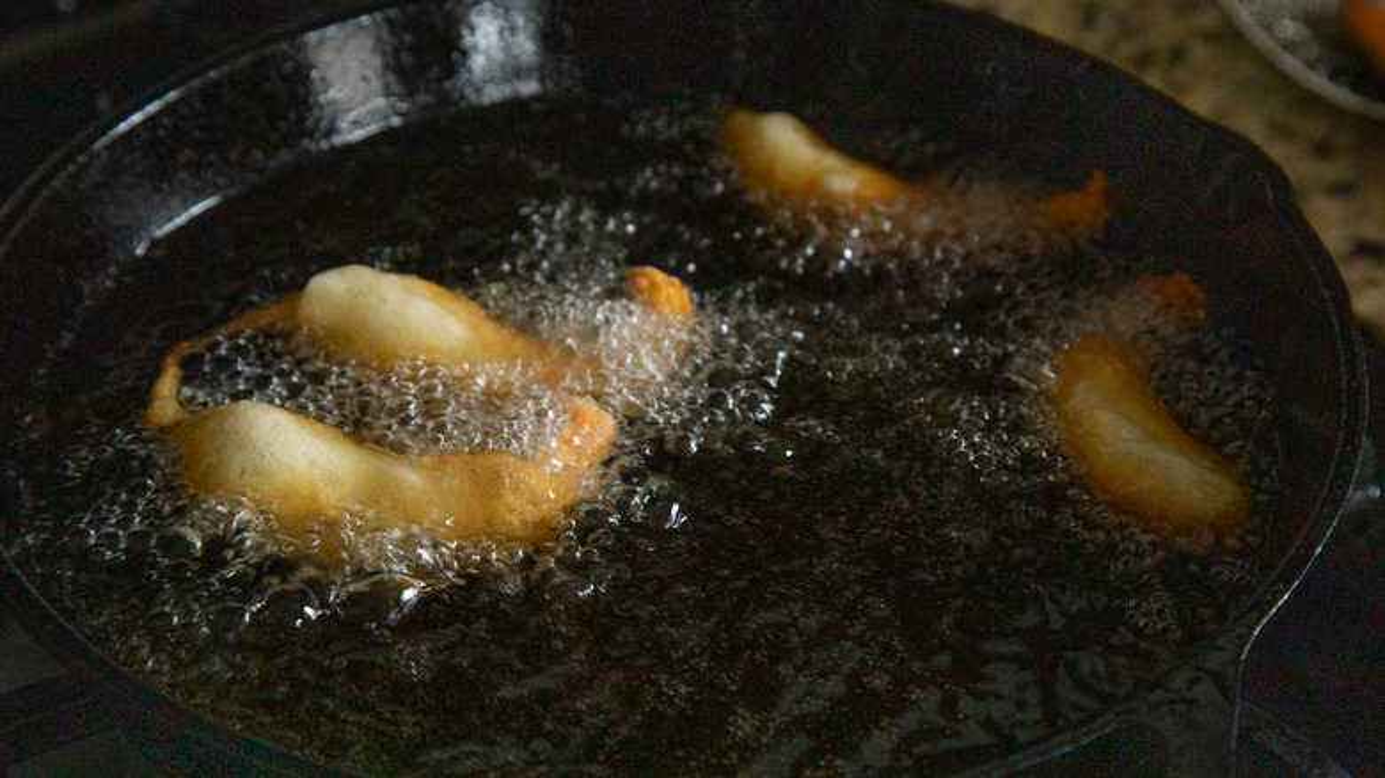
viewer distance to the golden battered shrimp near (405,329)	15.7 inches
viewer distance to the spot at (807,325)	16.1 inches
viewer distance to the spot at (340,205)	17.4 inches
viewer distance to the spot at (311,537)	14.6 inches
